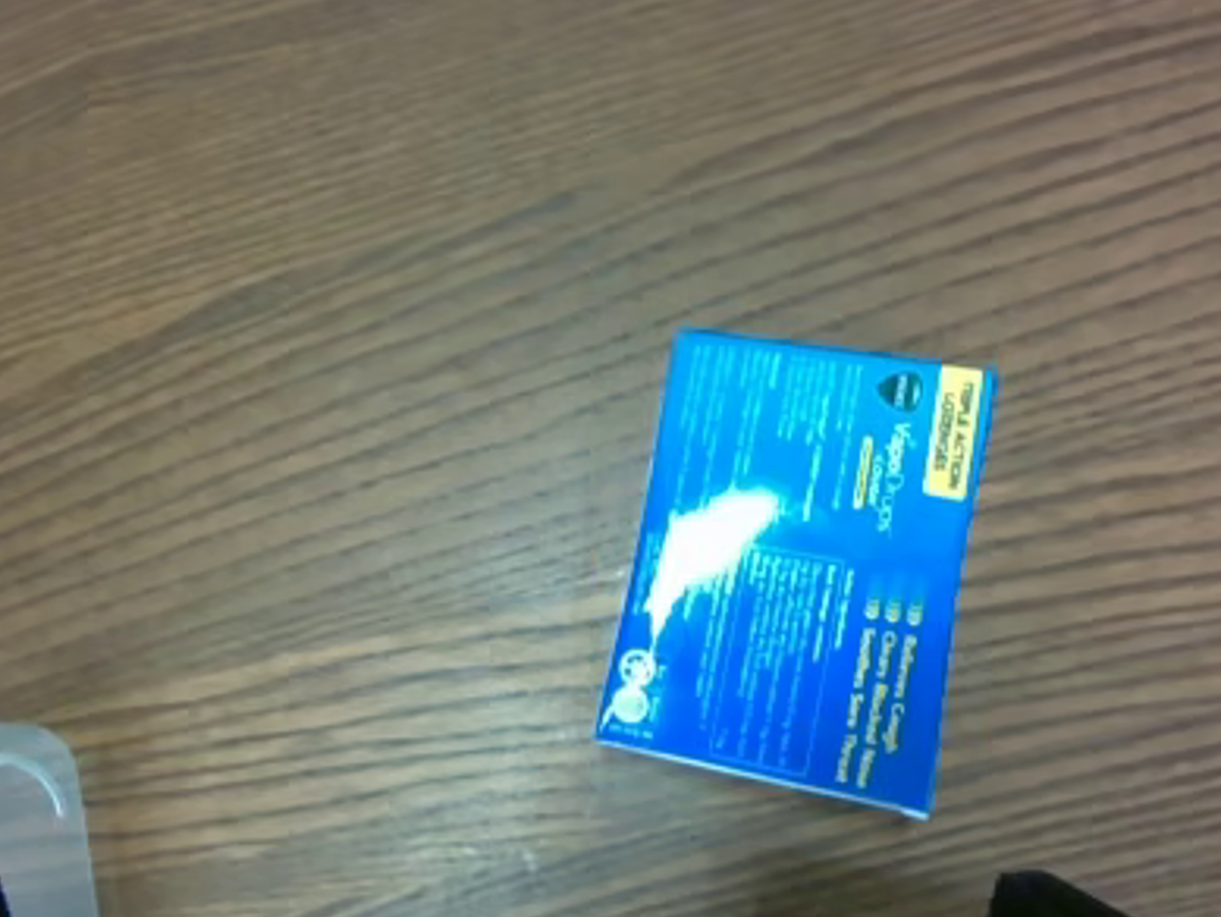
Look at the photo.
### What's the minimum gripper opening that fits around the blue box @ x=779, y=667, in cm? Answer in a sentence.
It measures about 8.0 centimetres.

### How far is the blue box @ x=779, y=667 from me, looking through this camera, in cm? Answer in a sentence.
I'd estimate 25.7 centimetres.

